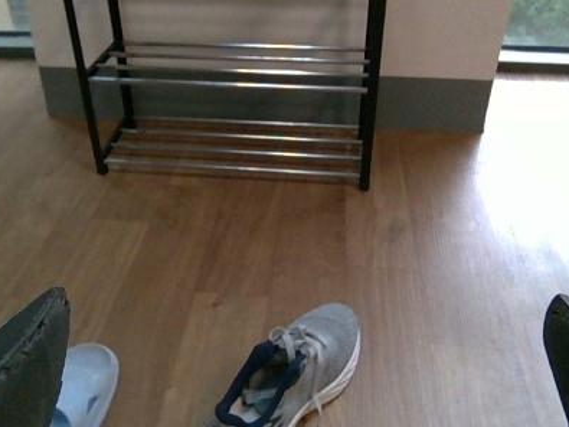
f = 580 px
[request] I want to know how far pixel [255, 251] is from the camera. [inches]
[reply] about 35.5 inches
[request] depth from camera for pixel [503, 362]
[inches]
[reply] about 29.1 inches
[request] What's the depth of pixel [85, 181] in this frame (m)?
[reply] about 1.070 meters
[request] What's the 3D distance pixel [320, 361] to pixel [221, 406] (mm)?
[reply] about 122 millimeters
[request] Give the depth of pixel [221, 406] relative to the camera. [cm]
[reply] about 58.9 centimeters
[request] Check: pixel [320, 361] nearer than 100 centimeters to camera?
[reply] yes
